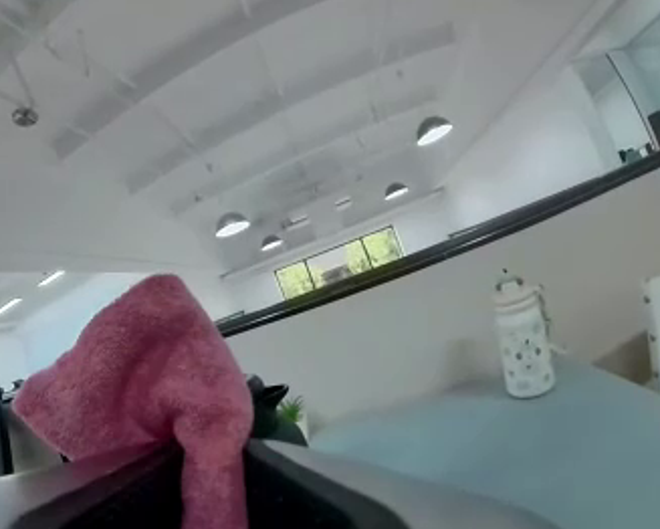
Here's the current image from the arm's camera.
the spot at pixel column 384, row 67 z distance from camera:
4.15 metres
closest to lens, the cloth seen at column 210, row 457 or the spot at pixel column 245, row 130:
the cloth seen at column 210, row 457
range the spot at pixel column 384, row 67 to the cloth seen at column 210, row 457:
5.03 metres
the spot at pixel column 37, row 505 depth estimate:
0.03 metres
